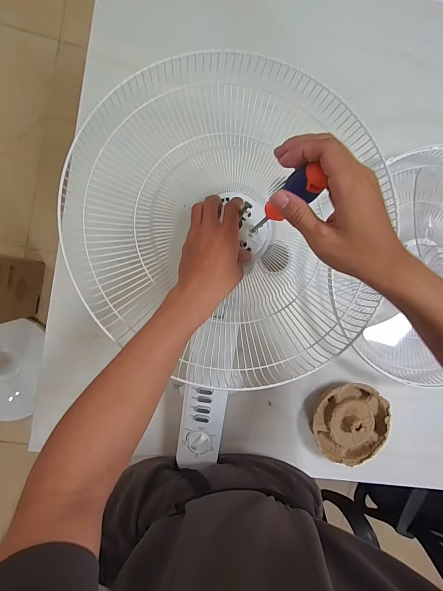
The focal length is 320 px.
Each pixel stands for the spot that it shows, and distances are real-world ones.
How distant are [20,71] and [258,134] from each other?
1216 millimetres

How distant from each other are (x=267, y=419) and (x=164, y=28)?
81.7 cm

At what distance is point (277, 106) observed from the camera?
18.70 inches

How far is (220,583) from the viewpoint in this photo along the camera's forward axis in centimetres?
25.4

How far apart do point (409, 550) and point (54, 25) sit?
80.19 inches

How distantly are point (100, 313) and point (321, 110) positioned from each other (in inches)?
16.48

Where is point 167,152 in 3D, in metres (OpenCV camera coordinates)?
(-0.079, -0.204, 0.461)

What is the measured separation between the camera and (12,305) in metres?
1.014

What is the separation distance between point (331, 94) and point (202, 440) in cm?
57.0

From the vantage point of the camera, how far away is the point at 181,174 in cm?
45.9

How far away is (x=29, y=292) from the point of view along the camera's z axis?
3.611ft

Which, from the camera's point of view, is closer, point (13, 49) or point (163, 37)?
point (163, 37)

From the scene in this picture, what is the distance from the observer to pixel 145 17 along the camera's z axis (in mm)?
621

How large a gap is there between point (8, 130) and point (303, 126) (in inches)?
47.92

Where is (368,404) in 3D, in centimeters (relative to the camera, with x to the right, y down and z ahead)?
(29.5, 22.2, 64.9)

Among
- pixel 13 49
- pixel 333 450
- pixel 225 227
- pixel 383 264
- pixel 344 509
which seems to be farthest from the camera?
pixel 13 49

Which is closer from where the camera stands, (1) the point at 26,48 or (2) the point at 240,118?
(2) the point at 240,118

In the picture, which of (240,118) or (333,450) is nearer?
(240,118)

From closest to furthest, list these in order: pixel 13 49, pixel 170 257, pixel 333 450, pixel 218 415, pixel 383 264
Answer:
pixel 383 264 → pixel 170 257 → pixel 218 415 → pixel 333 450 → pixel 13 49

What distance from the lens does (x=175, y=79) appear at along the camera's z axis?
437 millimetres

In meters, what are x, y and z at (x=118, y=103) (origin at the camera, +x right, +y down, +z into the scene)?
(-0.133, -0.246, 0.414)

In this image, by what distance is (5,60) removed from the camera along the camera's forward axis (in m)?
1.175

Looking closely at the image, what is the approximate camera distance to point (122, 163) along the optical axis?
1.438 feet
